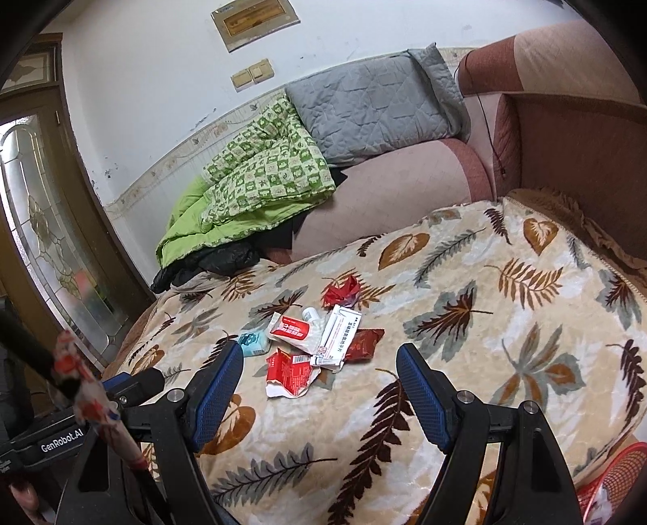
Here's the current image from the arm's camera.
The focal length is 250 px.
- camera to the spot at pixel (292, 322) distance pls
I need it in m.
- Approx. 0.426 metres
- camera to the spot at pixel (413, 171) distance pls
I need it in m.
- Approx. 0.668 metres
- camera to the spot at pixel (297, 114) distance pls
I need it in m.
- Approx. 0.731 metres
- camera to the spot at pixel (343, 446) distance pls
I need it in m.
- Approx. 0.247 metres
